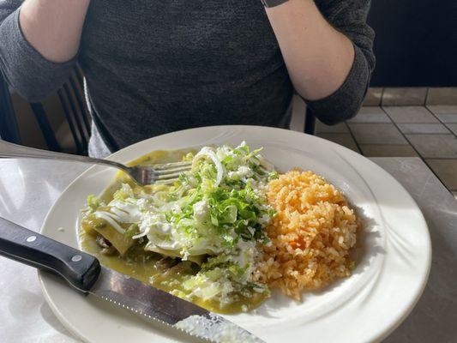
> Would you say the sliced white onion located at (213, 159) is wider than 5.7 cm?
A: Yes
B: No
B
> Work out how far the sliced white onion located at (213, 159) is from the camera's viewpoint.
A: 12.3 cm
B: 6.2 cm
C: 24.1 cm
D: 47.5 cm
D
